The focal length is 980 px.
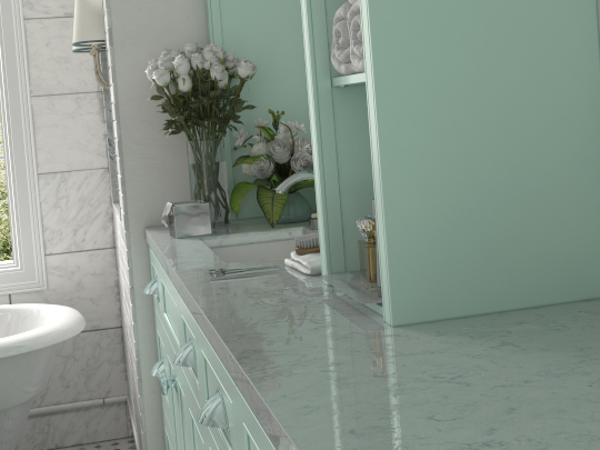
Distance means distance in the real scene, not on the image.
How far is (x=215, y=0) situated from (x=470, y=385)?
96.7 inches

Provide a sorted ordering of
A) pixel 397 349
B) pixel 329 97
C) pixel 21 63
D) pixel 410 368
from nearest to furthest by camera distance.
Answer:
pixel 410 368
pixel 397 349
pixel 329 97
pixel 21 63

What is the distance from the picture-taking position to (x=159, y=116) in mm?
3585

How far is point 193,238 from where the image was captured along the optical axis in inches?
126

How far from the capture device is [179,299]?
101 inches

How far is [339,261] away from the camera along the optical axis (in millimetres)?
2171

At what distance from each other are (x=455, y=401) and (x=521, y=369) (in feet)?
0.54

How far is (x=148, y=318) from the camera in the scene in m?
3.65

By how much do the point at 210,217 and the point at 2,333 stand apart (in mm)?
1505

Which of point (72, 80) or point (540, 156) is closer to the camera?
point (540, 156)

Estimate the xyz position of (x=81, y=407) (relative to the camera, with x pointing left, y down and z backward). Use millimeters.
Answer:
(1039, 862, -4827)

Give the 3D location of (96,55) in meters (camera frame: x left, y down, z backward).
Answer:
(0.81, -0.68, -3.89)

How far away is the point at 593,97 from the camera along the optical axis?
1.78 metres

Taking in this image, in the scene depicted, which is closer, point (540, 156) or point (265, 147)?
point (540, 156)

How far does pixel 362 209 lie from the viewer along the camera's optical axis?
2.18 metres

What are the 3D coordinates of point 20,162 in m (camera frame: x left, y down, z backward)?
(1.31, -0.29, -4.66)

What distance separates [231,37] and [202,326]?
1.76 m

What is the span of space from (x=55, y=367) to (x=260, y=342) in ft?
10.8

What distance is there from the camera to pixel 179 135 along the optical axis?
3.61 meters

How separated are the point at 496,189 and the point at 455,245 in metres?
0.13

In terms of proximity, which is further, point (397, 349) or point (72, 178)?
point (72, 178)

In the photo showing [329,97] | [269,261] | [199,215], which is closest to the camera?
[329,97]

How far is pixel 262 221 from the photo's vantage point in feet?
11.5
